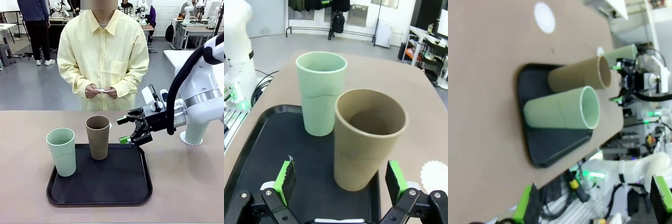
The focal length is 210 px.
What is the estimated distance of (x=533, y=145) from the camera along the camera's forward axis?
19.71 inches

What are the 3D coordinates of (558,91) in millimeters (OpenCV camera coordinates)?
(-3, -56, 570)

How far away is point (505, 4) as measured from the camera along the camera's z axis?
450 millimetres

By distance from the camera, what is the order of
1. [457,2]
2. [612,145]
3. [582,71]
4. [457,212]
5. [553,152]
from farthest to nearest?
[612,145] → [553,152] → [582,71] → [457,2] → [457,212]

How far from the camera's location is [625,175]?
2.948ft

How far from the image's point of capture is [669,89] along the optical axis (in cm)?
61.7

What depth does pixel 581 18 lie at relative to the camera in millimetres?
780

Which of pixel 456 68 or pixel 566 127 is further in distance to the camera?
pixel 566 127

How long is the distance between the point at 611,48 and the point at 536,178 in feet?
2.65

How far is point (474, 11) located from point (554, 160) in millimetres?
413

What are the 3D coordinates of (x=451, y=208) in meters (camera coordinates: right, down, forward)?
(-0.194, 0.168, 0.305)

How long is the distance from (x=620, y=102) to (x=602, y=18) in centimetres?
58.5

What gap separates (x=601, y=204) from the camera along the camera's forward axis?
44.49 inches

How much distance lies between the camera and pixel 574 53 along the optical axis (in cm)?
71.3

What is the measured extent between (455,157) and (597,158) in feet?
2.85

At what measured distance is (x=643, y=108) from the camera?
2.23 m

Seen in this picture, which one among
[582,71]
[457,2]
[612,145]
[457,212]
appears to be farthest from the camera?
[612,145]

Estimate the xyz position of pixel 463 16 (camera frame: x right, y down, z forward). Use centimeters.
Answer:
(-19.6, -18.7, 35.4)

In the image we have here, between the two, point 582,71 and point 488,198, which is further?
point 582,71

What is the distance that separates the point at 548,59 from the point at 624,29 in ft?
10.91

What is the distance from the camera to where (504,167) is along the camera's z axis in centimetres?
42.4

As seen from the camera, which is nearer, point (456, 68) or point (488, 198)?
point (456, 68)

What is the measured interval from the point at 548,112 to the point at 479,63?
0.17 m
